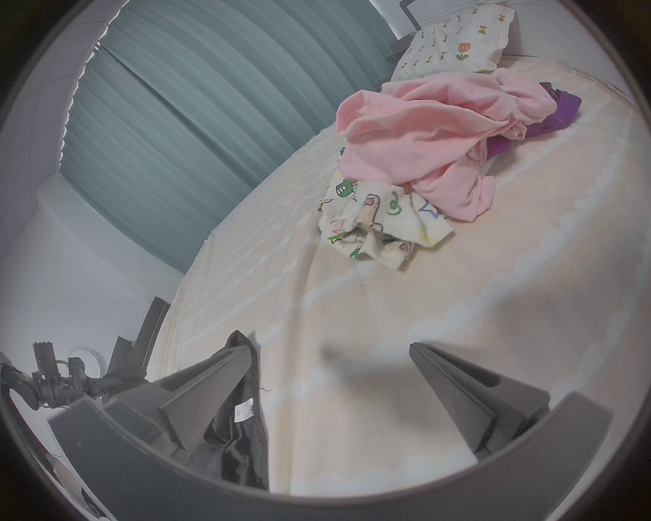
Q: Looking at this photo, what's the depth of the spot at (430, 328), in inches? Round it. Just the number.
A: 4
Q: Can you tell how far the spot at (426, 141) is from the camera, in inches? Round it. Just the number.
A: 4
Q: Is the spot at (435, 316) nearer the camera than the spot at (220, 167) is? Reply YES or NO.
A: YES
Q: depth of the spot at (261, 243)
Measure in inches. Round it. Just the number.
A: 14
